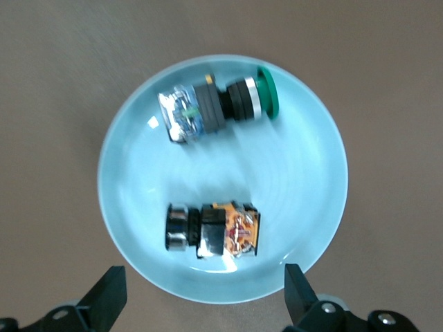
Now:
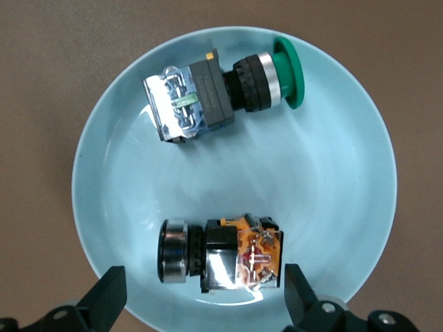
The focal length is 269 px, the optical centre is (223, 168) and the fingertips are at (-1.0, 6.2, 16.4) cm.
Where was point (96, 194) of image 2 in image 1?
[116, 182]
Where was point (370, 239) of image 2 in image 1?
[328, 222]
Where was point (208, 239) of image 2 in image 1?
[203, 218]
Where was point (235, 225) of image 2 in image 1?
[224, 208]
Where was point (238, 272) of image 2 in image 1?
[225, 243]
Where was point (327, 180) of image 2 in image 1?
[296, 175]
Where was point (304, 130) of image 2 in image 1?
[279, 136]
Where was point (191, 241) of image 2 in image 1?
[190, 219]
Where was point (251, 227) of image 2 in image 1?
[236, 209]
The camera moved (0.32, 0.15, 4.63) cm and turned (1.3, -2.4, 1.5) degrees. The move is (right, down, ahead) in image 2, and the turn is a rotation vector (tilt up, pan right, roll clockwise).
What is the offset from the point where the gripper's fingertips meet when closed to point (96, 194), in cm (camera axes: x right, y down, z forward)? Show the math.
Match in image 1: (116, 182)
Lens distortion: small
With the camera's turn undone = (116, 182) rotated by (-1.3, 2.4, -1.5) degrees = (129, 190)
Parallax in x = 129 - 96 = 33 px
Pixels from centre = 129 - 223 = -94 px
Depth = (focal length * move right - pixels from centre * move ahead) / parallax = (269 * 0.32 - (-94) * 4.63) / 33 = (86.08 - (-435.22)) / 33 = 521.3 / 33 = 15.8 cm
Right of the camera = (x - centre x) * depth / focal length = (96 - 223) * 15.8 / 269 = -7.5 cm
Down from the camera = (y - centre y) * depth / focal length = (194 - 168) * 15.8 / 269 = 1.5 cm
From the fingertips = (right, down, depth) - fingertips = (-7.5, 1.5, 15.8) - (-1.0, 6.2, 16.4) = (-6.5, -4.7, -0.6) cm
Between the fingers? no
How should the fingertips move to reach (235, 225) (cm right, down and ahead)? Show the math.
Match in image 1: (224, 208)
Lens distortion: small
With the camera's turn undone = (224, 208) rotated by (-1.3, 2.4, -1.5) degrees = (236, 214)
Parallax in y = 214 - 225 = -11 px
Pixels from centre = 214 - 168 = 46 px
Depth = (focal length * move down - pixels from centre * move ahead) / parallax = (269 * 0.15 - 46 * 4.63) / (-11) = (40.35 - 212.98) / (-11) = -172.63 / (-11) = 15.7 cm
Right of the camera = (x - centre x) * depth / focal length = (235 - 223) * 15.7 / 269 = 0.7 cm
Down from the camera = (y - centre y) * depth / focal length = (225 - 168) * 15.7 / 269 = 3.3 cm
From the fingertips = (right, down, depth) - fingertips = (0.7, 3.3, 15.7) - (-1.0, 6.2, 16.4) = (1.7, -2.9, -0.7) cm
Between the fingers? no
